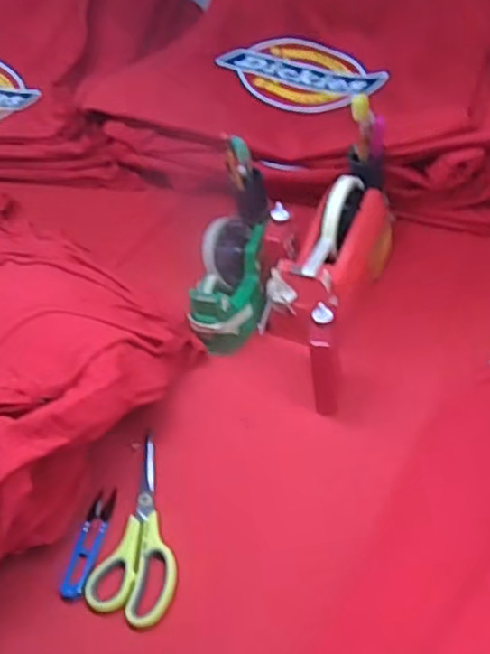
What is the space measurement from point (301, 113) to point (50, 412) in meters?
0.536

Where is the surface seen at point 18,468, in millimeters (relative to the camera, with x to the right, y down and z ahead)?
(-174, 109, 486)

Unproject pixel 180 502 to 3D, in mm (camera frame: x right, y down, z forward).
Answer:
(-59, 160, 577)

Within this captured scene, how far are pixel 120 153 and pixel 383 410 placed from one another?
0.551m

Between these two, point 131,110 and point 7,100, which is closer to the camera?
point 131,110

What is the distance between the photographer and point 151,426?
633mm

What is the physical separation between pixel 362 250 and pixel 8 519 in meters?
0.432

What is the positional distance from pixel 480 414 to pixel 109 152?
25.01 inches

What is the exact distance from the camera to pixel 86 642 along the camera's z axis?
0.499 meters

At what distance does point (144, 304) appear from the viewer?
664 mm

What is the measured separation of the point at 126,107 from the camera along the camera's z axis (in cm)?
89.0

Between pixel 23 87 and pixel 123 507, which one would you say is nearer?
pixel 123 507

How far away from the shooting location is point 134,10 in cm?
103.4

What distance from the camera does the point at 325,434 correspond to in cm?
60.9

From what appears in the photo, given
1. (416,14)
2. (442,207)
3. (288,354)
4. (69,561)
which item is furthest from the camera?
(416,14)

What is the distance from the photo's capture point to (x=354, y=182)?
687 mm

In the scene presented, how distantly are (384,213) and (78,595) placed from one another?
19.87 inches

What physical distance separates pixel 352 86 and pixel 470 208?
0.263 metres

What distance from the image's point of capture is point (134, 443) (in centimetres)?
62.4

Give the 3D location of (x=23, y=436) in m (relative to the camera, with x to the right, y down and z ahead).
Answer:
(-0.177, 0.088, 0.506)

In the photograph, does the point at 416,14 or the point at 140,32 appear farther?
the point at 140,32

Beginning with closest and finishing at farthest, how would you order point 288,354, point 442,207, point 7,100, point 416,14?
1. point 288,354
2. point 442,207
3. point 416,14
4. point 7,100

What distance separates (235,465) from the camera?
60.2 cm
